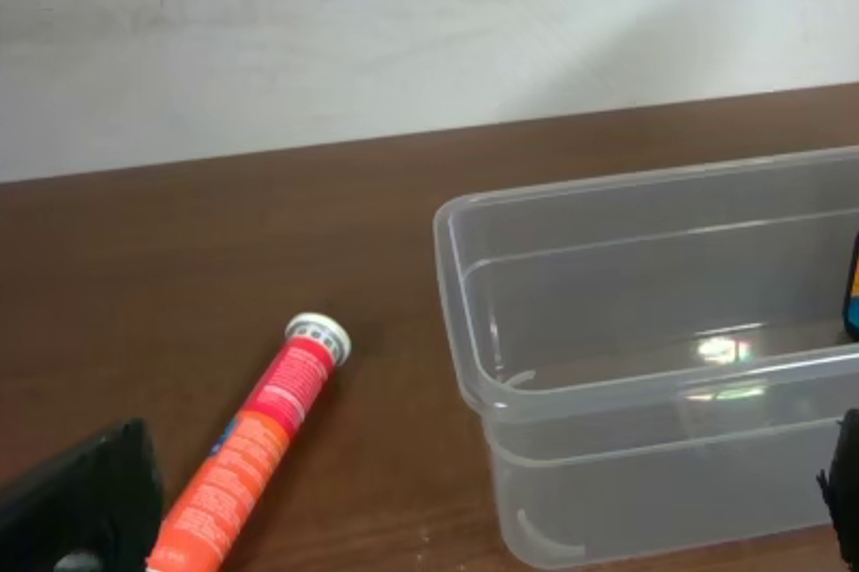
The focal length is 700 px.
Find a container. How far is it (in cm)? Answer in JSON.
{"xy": [620, 457], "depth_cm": 22.8}
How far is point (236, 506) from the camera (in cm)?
27.2
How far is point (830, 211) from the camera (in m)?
0.344
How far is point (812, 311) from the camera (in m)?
0.374
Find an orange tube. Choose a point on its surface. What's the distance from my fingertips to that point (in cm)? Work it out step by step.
Where the fingertips would meet: at (495, 452), depth ≈ 9.5 cm
Orange tube: at (206, 517), depth ≈ 26.2 cm
Forward = object depth − fingertip depth = 26.2 − 9.5 = 16.7 cm
Right of the fingertips ≈ -11.1 cm
Down from the fingertips ≈ 8.4 cm
Total distance = √(forward² + right² + down²) = √(16.7² + (-11.1)² + 8.4²) = 21.7 cm
